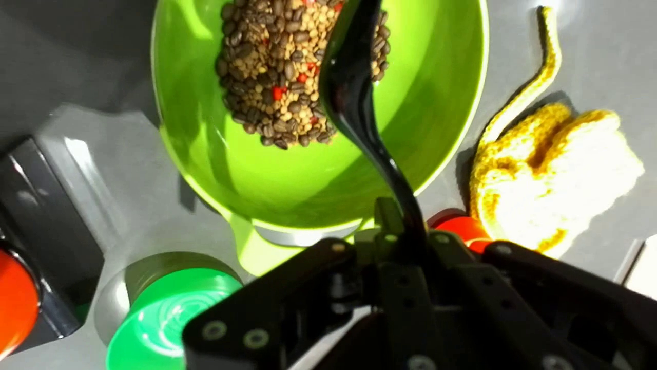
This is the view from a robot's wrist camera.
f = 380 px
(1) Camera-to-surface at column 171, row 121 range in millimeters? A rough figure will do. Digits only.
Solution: 197
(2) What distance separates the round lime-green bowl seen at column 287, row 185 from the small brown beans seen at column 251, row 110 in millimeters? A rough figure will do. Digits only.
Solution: 58
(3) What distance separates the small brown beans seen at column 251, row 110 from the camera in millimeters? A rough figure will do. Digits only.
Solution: 261
